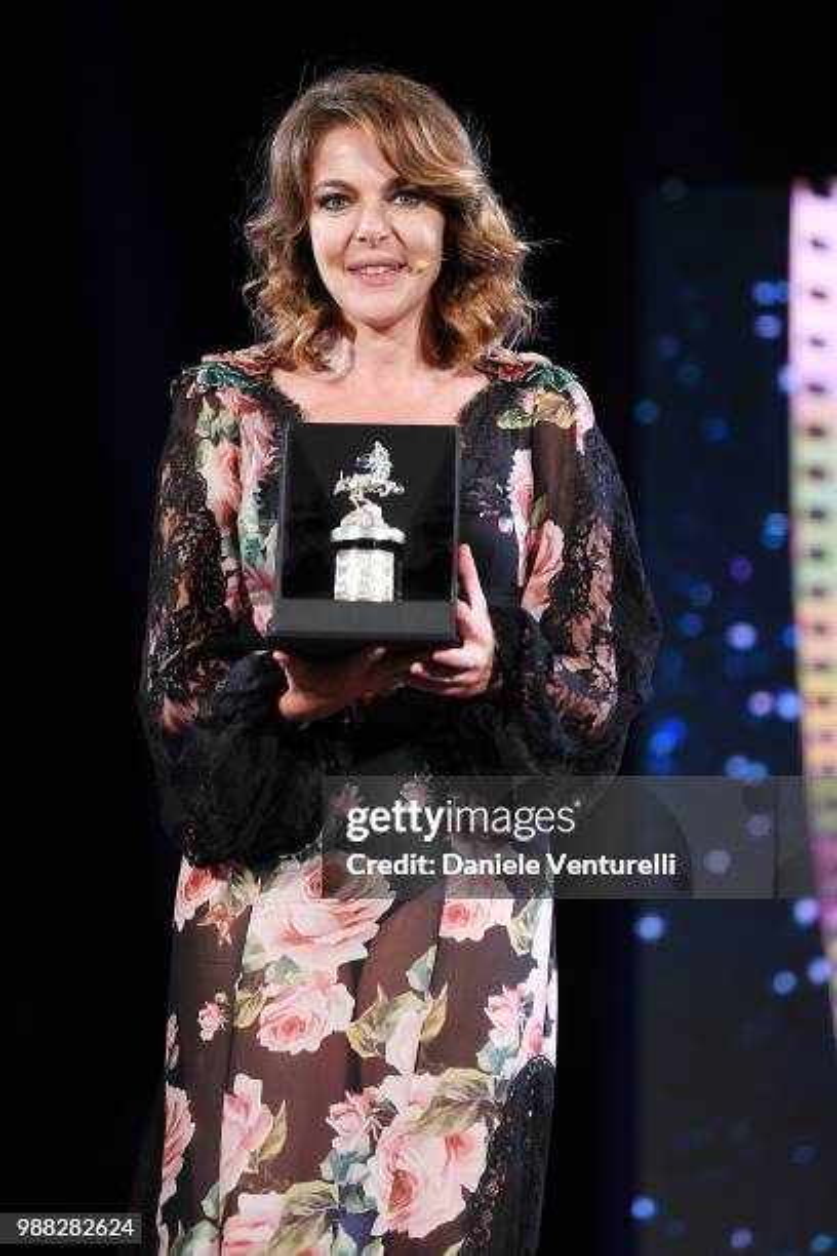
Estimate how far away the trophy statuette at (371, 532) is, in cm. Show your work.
Edges: (376, 441), (376, 603)
Physical size: about 14.0 cm
Apparent size = 603 - 441 = 162 px
Focal length: about 4470 px
Depth = focal length * physical size / apparent size = 4470 * 14.0 / 162 = 386.3 cm
